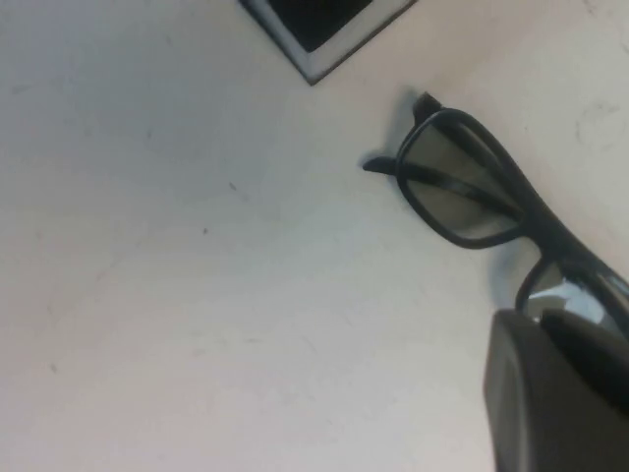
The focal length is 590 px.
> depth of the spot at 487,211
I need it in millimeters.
Depth: 275 millimeters.
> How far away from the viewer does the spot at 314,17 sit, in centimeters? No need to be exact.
The camera is 27 centimeters from the spot at 314,17.
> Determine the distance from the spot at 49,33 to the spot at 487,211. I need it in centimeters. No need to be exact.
23 centimeters or so.
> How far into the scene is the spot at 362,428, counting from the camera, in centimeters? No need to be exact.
Estimated at 27 centimeters.
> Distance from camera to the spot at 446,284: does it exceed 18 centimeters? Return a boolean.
True
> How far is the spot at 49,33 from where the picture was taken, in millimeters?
The spot at 49,33 sits about 300 millimeters away.
